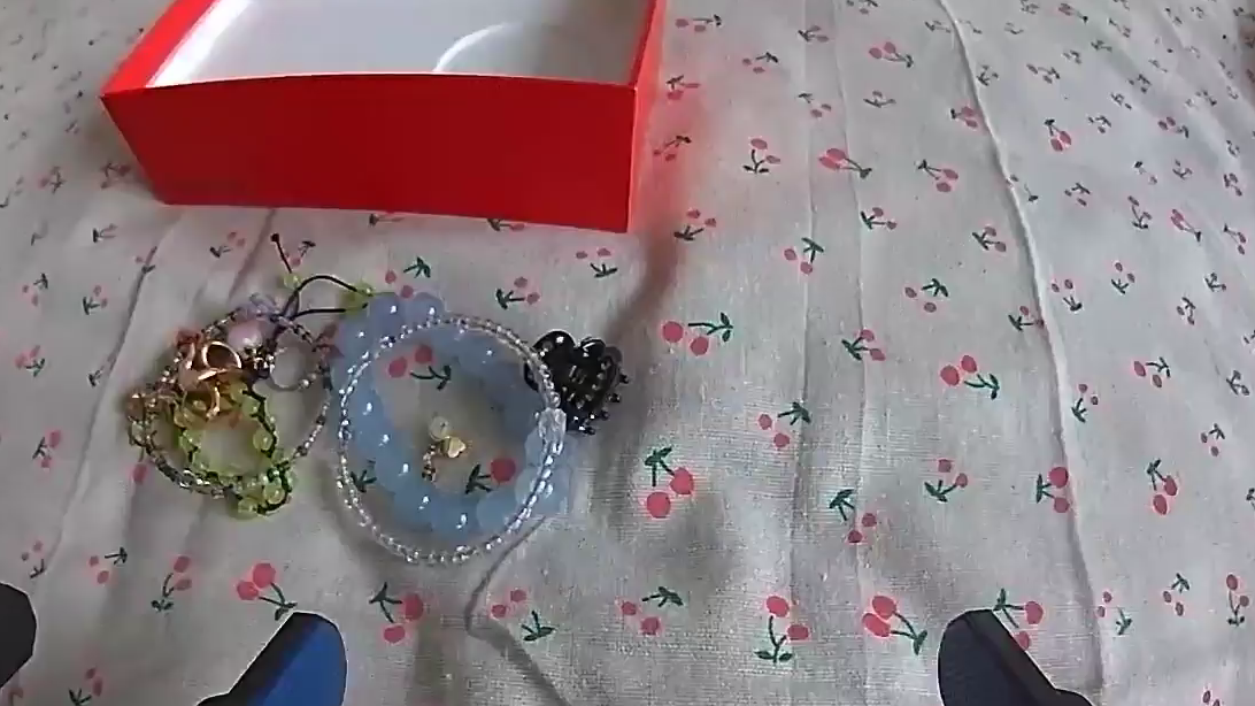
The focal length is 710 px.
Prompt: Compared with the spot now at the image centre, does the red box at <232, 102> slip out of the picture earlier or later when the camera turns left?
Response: Later

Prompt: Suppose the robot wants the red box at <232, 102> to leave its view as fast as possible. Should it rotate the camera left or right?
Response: Right

